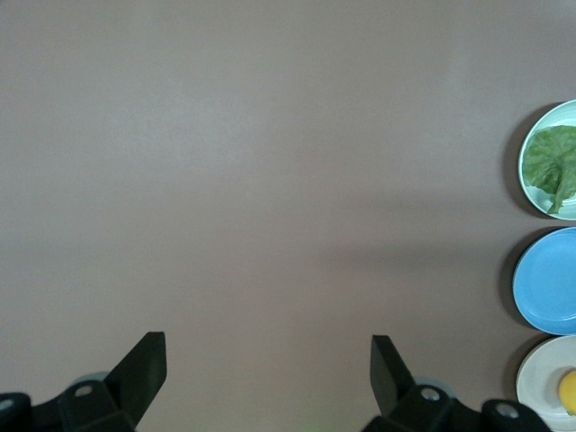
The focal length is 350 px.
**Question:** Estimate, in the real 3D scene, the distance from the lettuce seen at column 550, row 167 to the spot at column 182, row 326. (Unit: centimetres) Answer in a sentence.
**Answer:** A string stretched from the lettuce seen at column 550, row 167 to the spot at column 182, row 326 would measure 70.8 cm.

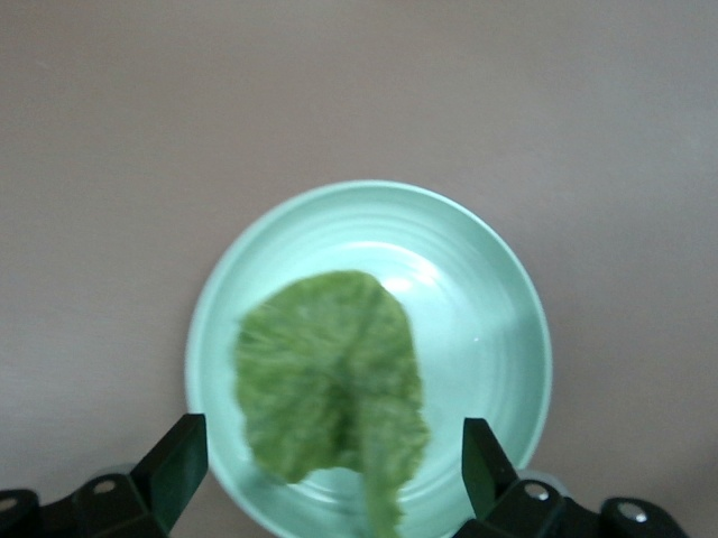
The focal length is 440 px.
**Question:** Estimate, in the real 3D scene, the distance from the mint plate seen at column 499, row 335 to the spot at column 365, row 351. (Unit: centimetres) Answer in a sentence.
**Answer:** A string stretched from the mint plate seen at column 499, row 335 to the spot at column 365, row 351 would measure 9.1 cm.

